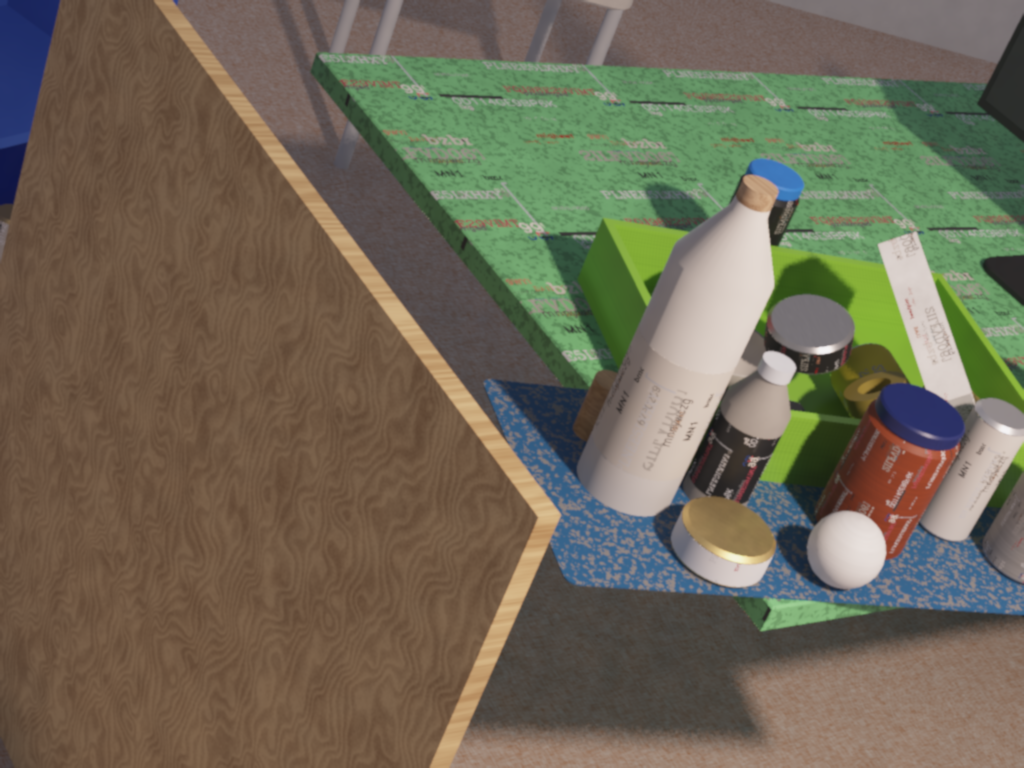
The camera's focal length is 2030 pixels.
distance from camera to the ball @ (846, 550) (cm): 171
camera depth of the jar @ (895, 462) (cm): 174
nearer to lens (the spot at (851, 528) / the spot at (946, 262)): spot at (851, 528)
